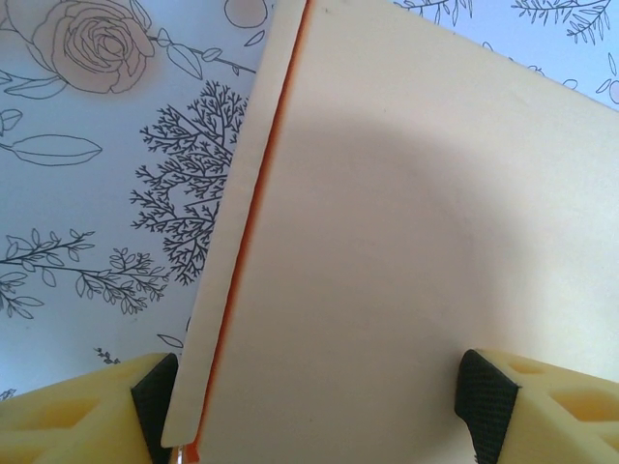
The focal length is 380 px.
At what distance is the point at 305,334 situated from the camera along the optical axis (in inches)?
3.14

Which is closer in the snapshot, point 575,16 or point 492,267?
point 492,267

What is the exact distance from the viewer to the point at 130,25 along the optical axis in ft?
0.34

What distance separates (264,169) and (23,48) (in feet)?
0.25

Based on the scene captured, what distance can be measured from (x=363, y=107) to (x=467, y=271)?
44mm

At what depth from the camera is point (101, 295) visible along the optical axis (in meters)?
0.10

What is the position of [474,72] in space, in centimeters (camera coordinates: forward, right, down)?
(8.8, 3.8, -3.8)

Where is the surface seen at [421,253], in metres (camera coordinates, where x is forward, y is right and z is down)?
(0.084, 0.024, 0.005)

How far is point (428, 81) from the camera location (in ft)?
0.28

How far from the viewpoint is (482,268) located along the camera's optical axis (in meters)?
0.09

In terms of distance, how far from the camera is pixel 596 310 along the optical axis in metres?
0.10

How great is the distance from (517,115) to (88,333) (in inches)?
4.96

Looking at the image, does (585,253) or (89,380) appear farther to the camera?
(585,253)

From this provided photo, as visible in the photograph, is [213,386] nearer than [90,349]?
Yes

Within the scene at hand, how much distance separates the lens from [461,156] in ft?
0.28

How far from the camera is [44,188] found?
99 mm

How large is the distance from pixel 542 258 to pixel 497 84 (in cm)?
4.4
